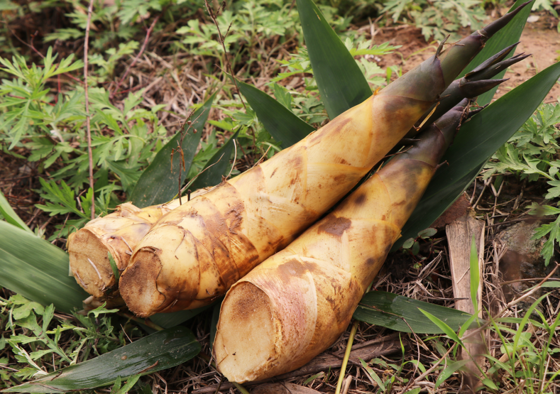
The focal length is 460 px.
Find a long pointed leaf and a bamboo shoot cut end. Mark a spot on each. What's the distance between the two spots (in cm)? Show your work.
Long pointed leaf: pixel (406, 311), depth ≈ 37.2 cm
Bamboo shoot cut end: pixel (246, 335), depth ≈ 33.0 cm
Difference across the image ≈ 12.7 cm
Depth difference = 37.2 - 33.0 = 4.2 cm
Straight-line distance = sqrt(difference across the image^2 + depth difference^2) = sqrt(12.7^2 + 4.2^2) = 13.4 cm
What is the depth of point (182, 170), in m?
0.461
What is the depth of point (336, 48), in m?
0.431
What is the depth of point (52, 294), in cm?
40.6
